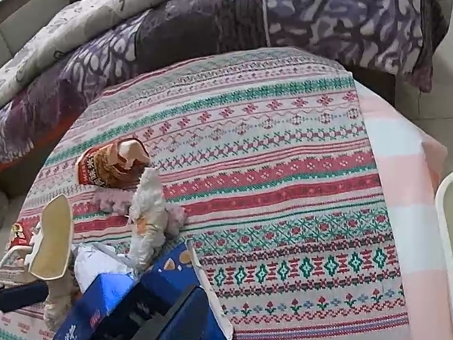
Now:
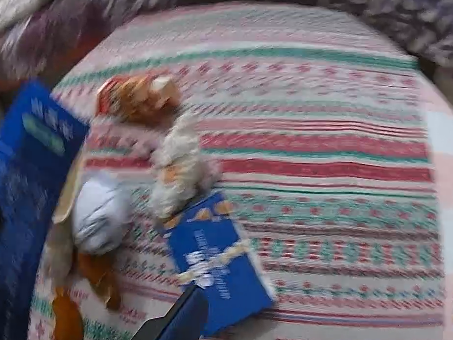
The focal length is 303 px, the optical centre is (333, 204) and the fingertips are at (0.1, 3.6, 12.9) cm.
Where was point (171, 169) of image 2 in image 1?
[140, 221]
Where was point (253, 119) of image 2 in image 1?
[210, 164]
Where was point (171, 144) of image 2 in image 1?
[138, 200]
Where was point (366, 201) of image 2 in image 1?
[315, 217]
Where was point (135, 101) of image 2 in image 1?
[108, 166]
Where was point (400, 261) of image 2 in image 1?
[355, 268]
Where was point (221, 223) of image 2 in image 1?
[183, 270]
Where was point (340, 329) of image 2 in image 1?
out of view
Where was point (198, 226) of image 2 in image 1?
[167, 274]
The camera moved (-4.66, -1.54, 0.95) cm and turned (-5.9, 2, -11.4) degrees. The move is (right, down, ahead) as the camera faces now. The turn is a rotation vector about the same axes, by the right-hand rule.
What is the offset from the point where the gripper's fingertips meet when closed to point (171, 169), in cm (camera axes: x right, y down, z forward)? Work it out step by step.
In image 1: (140, 221)
Lens distortion: too large to triangulate
Estimated depth ≈ 20.5 cm
Right of the camera ≈ -12.3 cm
Down from the camera ≈ -2.7 cm
Offset = (right, down, depth) − fingertips = (-12.3, -2.7, 20.5) − (0.1, 3.6, 12.9) = (-12.4, -6.3, 7.6) cm
Between the fingers? no
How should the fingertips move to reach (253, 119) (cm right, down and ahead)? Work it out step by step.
In image 1: (210, 164)
Lens distortion: too large to triangulate
Estimated depth ≈ 26.8 cm
Right of the camera ≈ -7.4 cm
Down from the camera ≈ -7.9 cm
Offset = (right, down, depth) − fingertips = (-7.4, -7.9, 26.8) − (0.1, 3.6, 12.9) = (-7.5, -11.5, 13.9) cm
Between the fingers? no
